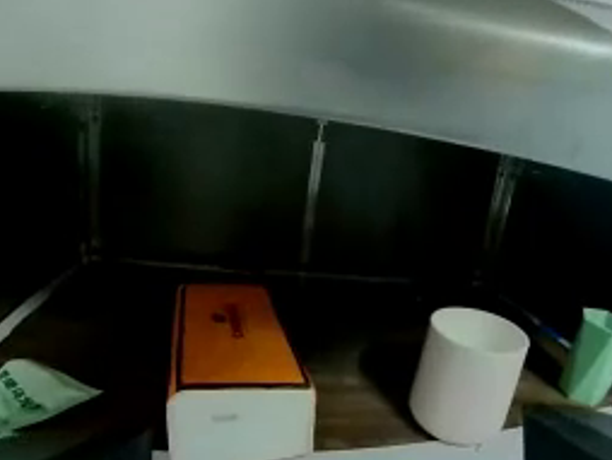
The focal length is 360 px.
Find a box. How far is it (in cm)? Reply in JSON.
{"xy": [239, 393], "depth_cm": 19.8}
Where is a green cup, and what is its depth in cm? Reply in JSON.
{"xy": [605, 343], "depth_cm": 31.4}
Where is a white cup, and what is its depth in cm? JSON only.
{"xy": [475, 350], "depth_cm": 25.4}
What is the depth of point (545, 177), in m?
0.582
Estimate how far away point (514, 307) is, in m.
0.604
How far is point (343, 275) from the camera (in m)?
0.630
